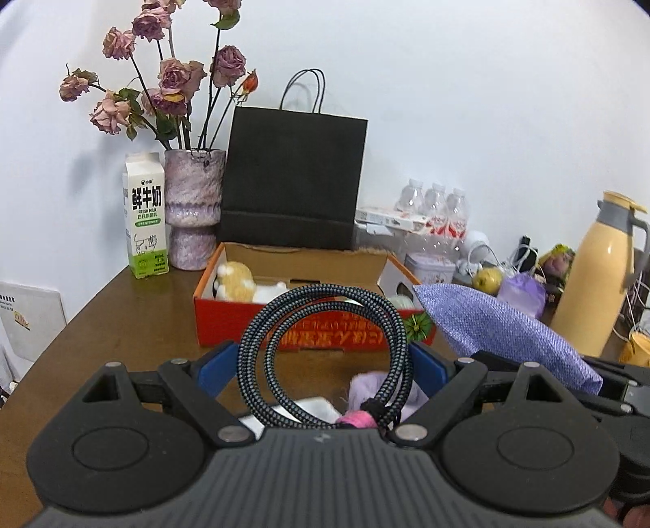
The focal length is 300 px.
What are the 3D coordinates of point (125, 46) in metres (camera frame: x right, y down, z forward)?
(-0.340, -0.385, 0.325)

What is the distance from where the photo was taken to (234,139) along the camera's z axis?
49.9 centimetres

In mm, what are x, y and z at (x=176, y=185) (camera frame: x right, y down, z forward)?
(-270, -157, 495)

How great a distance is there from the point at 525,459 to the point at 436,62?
2.586ft

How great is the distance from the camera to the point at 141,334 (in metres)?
0.358

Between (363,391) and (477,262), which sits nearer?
(363,391)

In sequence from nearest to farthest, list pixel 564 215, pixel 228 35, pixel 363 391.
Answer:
pixel 363 391 < pixel 228 35 < pixel 564 215

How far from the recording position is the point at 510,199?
0.719 meters

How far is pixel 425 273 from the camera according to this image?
61.1 centimetres

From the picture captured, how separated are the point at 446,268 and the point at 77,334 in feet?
2.265

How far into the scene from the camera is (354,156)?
0.525m

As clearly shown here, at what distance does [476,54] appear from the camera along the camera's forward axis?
0.559 m

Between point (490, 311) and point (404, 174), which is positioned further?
point (404, 174)

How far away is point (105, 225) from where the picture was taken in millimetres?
613

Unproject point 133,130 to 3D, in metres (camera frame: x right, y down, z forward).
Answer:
(-0.327, -0.241, 0.409)

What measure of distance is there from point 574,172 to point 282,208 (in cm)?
94.1

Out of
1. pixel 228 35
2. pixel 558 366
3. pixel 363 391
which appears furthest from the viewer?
pixel 228 35

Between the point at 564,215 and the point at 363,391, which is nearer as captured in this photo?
the point at 363,391

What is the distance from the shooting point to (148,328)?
0.373 meters

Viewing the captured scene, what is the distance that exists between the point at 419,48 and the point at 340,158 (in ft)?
1.237

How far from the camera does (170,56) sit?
490 millimetres

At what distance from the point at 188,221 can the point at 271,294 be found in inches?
9.37

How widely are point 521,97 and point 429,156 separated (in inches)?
14.54
